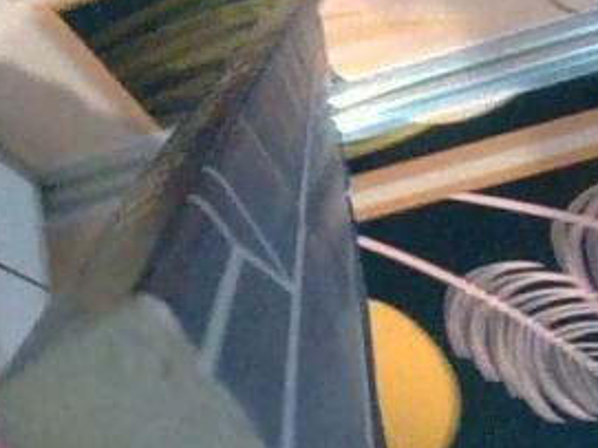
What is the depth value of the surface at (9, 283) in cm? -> 68.4
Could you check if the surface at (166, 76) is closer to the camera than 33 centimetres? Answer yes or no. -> no
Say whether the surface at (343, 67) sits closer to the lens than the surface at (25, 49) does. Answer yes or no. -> no
